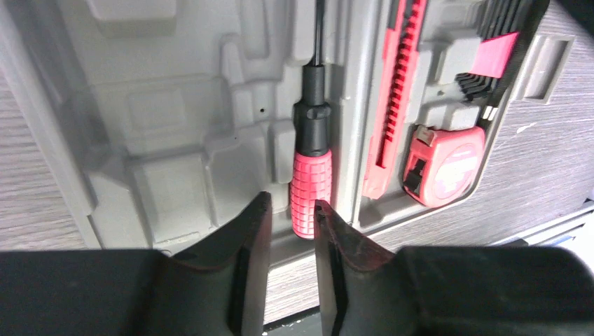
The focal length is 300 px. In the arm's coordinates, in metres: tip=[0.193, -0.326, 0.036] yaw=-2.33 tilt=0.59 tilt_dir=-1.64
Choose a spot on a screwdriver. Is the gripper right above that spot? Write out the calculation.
Screwdriver: pixel (312, 164)
Spot straight below the gripper: (279, 192)
Error right in the image ≈ 0.013 m
Error up in the image ≈ 0.018 m
Image right, in the arm's axes = (cos(yaw), sin(yaw)) = (cos(-2.33), sin(-2.33)) = (-0.688, -0.725)
Image up, in the arm's axes = (-sin(yaw), cos(yaw)) = (0.725, -0.688)
Move = error right · image right + error up · image up = 0.013 · (-0.688, -0.725) + 0.018 · (0.725, -0.688) = (0.004, -0.022) m
Target = tip + move = (0.193, -0.326) + (0.004, -0.022) = (0.197, -0.348) m
Length of the move = √(0.004² + (-0.022)²) = 0.022 m
Lined up (within 0.02 m)? 0.022 ≥ 0.02, so no
